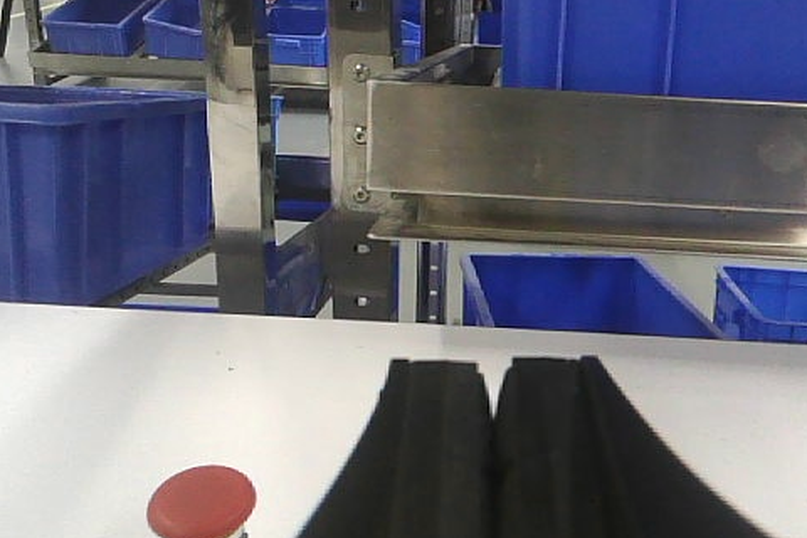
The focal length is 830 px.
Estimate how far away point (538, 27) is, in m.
0.507
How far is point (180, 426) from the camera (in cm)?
46.2
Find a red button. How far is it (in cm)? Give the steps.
Pixel: (200, 506)
Endpoints: (148, 506), (254, 506)
Size in pixels = 254 − 148 = 106 px
Physical size ≈ 3.8 cm
Distance = focal length × physical size / size in pixels = 830 × 3.8 / 106 = 29.8 cm
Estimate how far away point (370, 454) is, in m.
0.089
